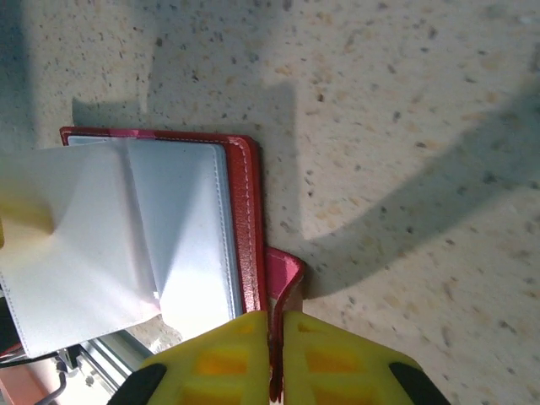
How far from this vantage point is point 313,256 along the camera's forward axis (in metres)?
0.111

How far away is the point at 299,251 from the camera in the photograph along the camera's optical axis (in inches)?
4.48

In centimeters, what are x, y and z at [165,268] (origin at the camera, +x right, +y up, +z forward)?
(-5.0, -3.0, 15.7)

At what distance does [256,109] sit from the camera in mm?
108

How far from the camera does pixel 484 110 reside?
0.227 ft

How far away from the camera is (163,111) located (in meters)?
0.140

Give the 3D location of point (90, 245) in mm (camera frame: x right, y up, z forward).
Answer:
(-84, -19, 153)

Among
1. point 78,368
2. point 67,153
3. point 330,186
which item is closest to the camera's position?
point 330,186

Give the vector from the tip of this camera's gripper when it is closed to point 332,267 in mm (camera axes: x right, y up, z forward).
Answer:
(19, 15, 14)

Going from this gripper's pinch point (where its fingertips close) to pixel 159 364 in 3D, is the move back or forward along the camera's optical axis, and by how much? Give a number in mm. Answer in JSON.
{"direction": "back", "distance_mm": 30}

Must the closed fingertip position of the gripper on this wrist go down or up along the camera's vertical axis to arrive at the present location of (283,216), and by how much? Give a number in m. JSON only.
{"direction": "up", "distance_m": 0.031}

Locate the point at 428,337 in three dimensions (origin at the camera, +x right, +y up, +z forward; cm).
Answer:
(4.4, -3.7, 9.3)

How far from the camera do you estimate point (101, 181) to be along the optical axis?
0.149 m

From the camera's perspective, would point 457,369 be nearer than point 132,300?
Yes

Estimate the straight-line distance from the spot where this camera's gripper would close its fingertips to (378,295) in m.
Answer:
0.032

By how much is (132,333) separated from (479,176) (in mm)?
247

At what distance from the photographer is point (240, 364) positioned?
70 millimetres

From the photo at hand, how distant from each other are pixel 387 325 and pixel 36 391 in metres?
0.779

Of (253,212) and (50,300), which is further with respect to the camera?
(50,300)

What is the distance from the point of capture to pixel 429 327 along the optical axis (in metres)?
0.091

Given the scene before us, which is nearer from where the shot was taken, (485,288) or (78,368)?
(485,288)

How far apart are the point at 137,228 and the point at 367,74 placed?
12.5cm

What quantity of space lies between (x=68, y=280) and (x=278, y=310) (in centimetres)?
11.7

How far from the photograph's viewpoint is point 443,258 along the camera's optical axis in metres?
0.084

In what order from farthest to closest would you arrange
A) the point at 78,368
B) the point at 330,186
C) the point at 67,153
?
the point at 78,368
the point at 67,153
the point at 330,186

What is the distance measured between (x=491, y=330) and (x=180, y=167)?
0.365ft

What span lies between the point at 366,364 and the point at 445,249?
3.8 centimetres
